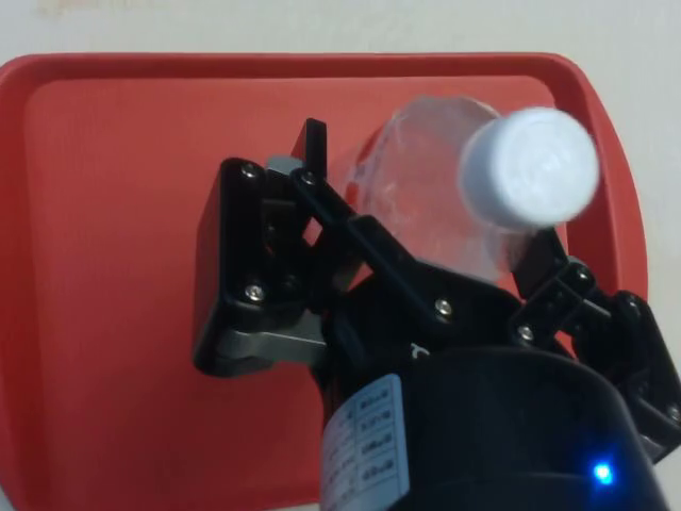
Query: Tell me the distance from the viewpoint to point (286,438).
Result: 378 mm
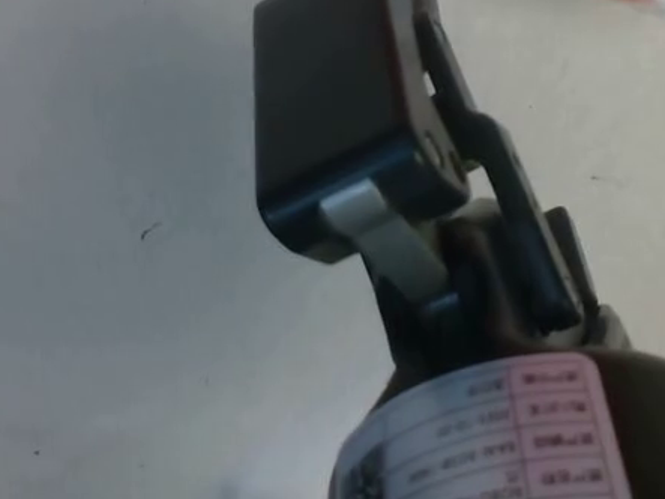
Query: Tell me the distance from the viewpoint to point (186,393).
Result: 564 mm
